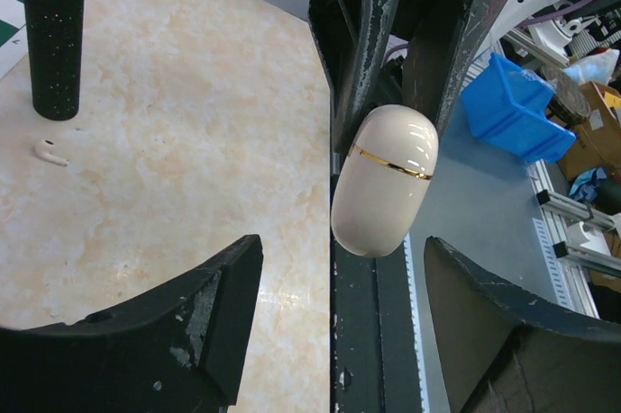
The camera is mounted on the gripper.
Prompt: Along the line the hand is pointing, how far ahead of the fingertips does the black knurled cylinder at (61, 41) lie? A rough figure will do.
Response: 0.23 m

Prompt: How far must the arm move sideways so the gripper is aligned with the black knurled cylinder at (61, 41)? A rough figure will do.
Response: 0.24 m left

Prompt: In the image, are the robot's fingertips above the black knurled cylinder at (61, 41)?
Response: no

